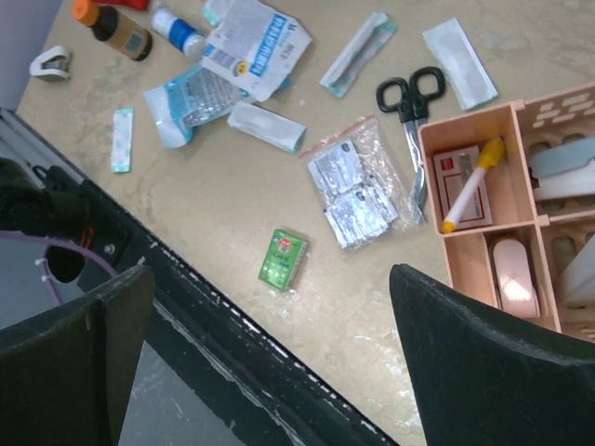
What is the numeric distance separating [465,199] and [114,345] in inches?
10.95

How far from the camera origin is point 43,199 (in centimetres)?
46.5

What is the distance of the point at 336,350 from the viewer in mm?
408

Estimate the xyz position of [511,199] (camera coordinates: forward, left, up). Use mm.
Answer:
(351, -181, 20)

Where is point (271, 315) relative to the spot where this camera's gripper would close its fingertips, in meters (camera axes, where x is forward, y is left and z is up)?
(0.290, 0.018, -0.083)

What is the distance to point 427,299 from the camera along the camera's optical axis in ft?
0.382

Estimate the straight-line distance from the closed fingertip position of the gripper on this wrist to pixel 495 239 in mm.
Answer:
238

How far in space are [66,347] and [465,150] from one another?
34.7 centimetres

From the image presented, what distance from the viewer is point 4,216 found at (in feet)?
1.408

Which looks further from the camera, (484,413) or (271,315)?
(271,315)

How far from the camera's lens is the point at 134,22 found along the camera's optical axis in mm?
506

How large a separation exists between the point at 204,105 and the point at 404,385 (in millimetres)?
369

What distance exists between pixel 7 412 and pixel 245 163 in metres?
0.413

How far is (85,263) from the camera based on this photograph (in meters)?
0.554

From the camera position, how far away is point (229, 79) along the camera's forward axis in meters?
0.446

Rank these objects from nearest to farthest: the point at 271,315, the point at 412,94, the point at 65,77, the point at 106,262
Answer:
1. the point at 412,94
2. the point at 271,315
3. the point at 106,262
4. the point at 65,77

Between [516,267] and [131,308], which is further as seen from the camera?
[516,267]

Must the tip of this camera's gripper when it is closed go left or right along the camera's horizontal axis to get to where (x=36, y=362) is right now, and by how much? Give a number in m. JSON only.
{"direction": "left", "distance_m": 0.040}

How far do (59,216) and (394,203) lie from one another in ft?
1.345

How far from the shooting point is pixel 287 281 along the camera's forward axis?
416 mm

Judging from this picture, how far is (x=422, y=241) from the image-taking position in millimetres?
382

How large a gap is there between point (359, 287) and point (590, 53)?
277 mm

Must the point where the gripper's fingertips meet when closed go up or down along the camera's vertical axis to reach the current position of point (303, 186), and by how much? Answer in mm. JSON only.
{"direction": "up", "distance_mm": 57}

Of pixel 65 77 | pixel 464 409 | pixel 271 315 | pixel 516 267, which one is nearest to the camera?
pixel 464 409

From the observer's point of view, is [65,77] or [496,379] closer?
[496,379]

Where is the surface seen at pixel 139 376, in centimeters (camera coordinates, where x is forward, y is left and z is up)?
(49.7, 20.0, -19.5)

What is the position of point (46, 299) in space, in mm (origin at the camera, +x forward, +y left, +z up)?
(579, 376, -115)
